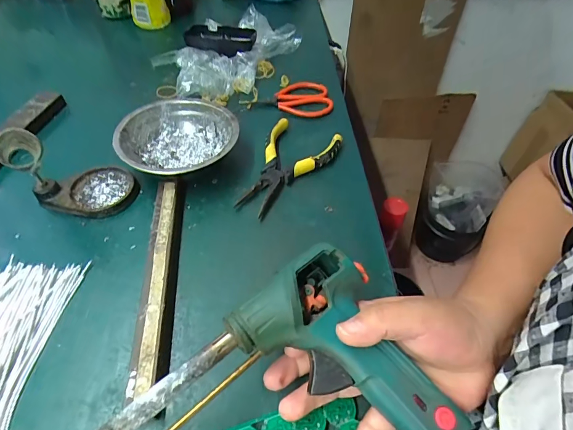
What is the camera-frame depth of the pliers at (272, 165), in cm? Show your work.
Opposite edges: (283, 118), (239, 207)
Actual span parallel to the image plane ≈ 11.0 cm
Span in the image = √((283 − 239)² + (207 − 118)²) = 99 px
Focal length ≈ 350 px
Depth = focal length × actual span / span in the image = 350 × 11.0 / 99 = 38.9 cm
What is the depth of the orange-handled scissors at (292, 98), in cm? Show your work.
Opposite edges: (239, 102), (333, 102)
Actual span parallel to the image plane ≈ 12.4 cm
Span in the image = 333 − 239 = 94 px
Depth = focal length × actual span / span in the image = 350 × 12.4 / 94 = 46.2 cm
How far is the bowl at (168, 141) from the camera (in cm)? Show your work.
Opposite edges: (112, 144), (239, 129)
Actual span parallel to the image plane ≈ 14.2 cm
Span in the image = √((239 − 112)² + (144 − 129)²) = 128 px
Depth = focal length × actual span / span in the image = 350 × 14.2 / 128 = 38.8 cm
